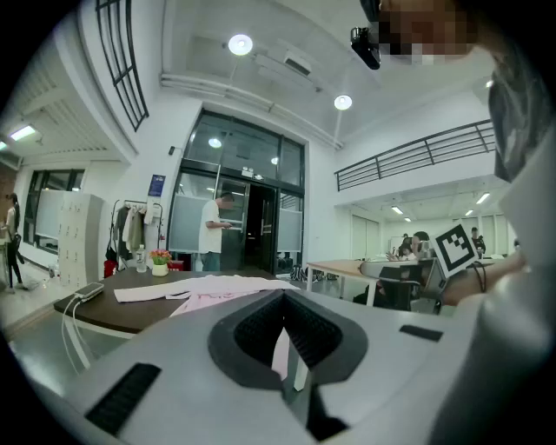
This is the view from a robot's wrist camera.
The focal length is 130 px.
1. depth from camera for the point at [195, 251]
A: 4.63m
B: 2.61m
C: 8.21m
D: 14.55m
B
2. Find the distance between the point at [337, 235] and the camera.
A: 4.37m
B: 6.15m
A
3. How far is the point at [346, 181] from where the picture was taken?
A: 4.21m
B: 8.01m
A
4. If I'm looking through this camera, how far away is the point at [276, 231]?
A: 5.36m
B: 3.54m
B
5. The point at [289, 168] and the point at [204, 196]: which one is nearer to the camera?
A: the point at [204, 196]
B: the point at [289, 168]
A
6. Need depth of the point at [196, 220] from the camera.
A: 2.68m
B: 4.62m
A
